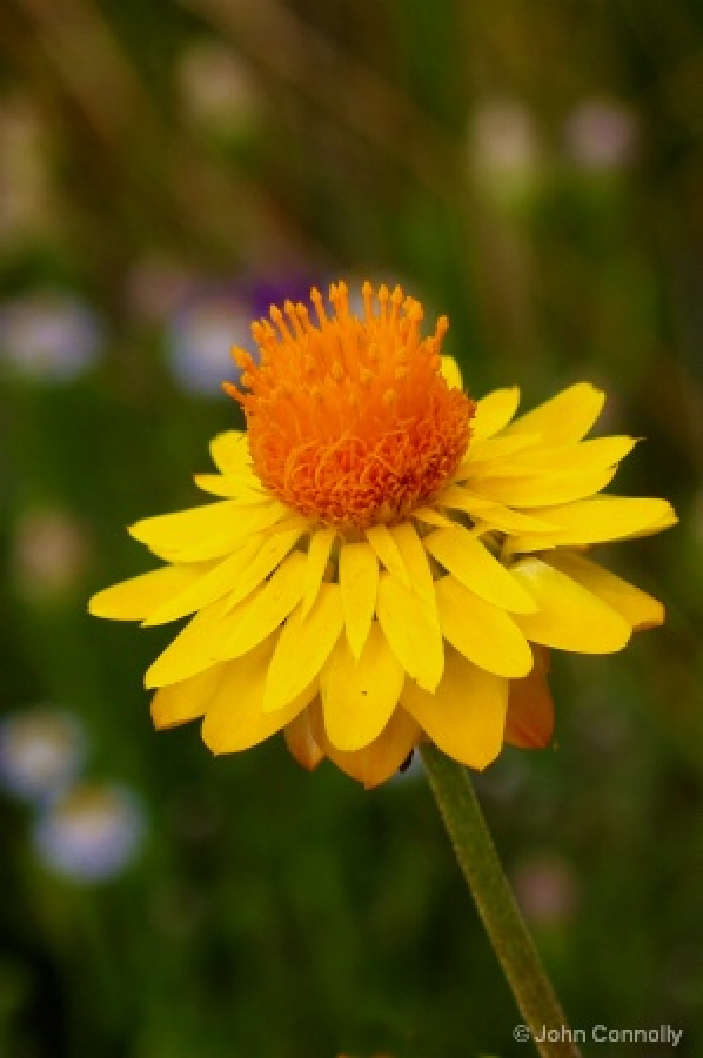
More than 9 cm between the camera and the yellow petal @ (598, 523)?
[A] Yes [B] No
[A]
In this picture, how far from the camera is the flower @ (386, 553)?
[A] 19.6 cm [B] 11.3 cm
[A]
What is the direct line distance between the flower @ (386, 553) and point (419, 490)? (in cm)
0.7 cm
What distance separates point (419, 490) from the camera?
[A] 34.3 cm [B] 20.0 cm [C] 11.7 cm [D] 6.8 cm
[B]
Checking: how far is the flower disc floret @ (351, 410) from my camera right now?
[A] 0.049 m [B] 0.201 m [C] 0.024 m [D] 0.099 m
[B]
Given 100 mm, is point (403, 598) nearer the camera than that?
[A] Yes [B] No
[B]
